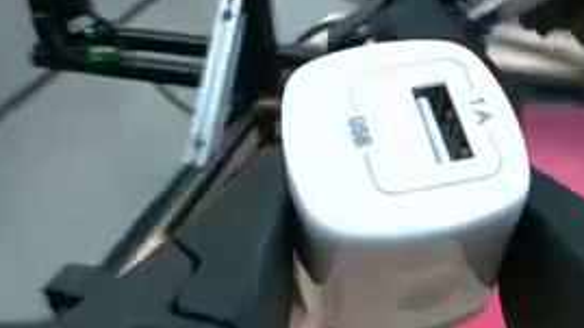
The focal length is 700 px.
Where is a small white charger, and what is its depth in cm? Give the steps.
Location: (404, 181)
Edges: (296, 209), (529, 168)
Apparent size = √((529 − 296)² + (209 − 168)²) = 237 px
Actual size ≈ 2.9 cm
Depth = focal length × actual size ÷ apparent size = 700 × 2.9 ÷ 237 = 8.6 cm
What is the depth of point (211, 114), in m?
0.610
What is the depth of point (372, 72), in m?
0.096
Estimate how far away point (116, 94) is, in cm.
239.7
